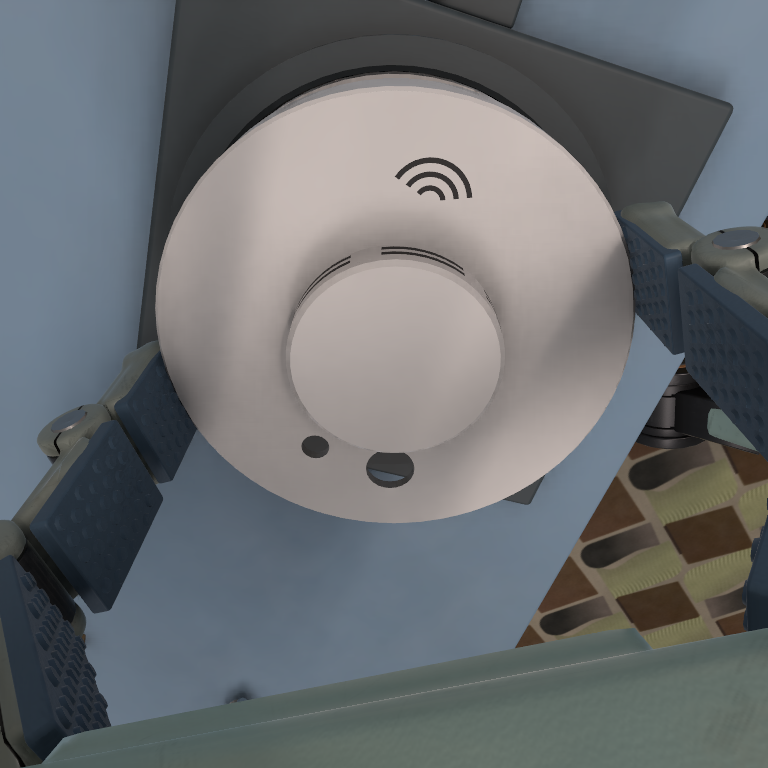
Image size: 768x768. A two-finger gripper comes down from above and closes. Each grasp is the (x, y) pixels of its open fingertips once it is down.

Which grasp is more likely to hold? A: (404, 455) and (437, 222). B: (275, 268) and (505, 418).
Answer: A

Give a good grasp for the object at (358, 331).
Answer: [[325, 217], [455, 453]]

